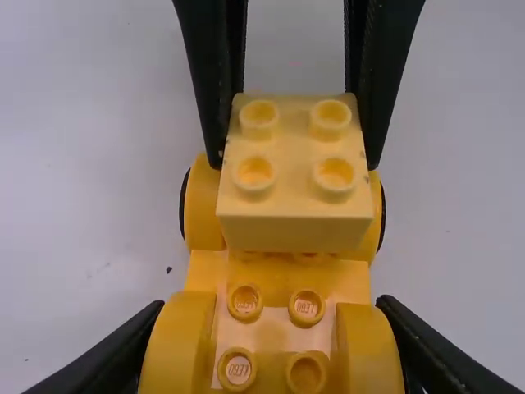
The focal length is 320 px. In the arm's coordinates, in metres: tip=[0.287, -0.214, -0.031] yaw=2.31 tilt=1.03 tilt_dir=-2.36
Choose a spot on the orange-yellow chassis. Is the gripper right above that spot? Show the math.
Orange-yellow chassis: at (276, 276)
Where the gripper would land: (271, 316)
Offset right in the image ~ 0.002 m
Offset up in the image ~ 0.008 m
Image right, in the arm's axes = (cos(yaw), sin(yaw)) = (cos(2.31), sin(2.31)) = (-0.674, 0.739)
Image up, in the arm's axes = (-sin(yaw), cos(yaw)) = (-0.739, -0.674)
Move = offset right * image right + offset up * image up = 0.002 * (-0.674, 0.739) + 0.008 * (-0.739, -0.674) = (-0.007, -0.004) m
Goal = tip + move = (0.287, -0.214) + (-0.007, -0.004) = (0.280, -0.218) m
Distance to move = sqrt((-0.007)**2 + (-0.004)**2) = 0.008 m
Lined up (within 0.02 m)? 0.008 < 0.02, so yes
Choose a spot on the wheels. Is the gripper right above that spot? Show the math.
Wheels: at (383, 217)
Where the gripper would land: (271, 316)
Offset right in the image ~ 0.034 m
Offset up in the image ~ 0.025 m
Image right, in the arm's axes = (cos(yaw), sin(yaw)) = (cos(2.31), sin(2.31)) = (-0.674, 0.739)
Image up, in the arm's axes = (-sin(yaw), cos(yaw)) = (-0.739, -0.674)
Move = offset right * image right + offset up * image up = 0.034 * (-0.674, 0.739) + 0.025 * (-0.739, -0.674) = (-0.041, 0.008) m
Goal = tip + move = (0.287, -0.214) + (-0.041, 0.008) = (0.246, -0.206) m
Distance to move = sqrt((-0.041)**2 + 0.008**2) = 0.042 m
Lined up (within 0.02 m)? 0.042 >= 0.02, so no
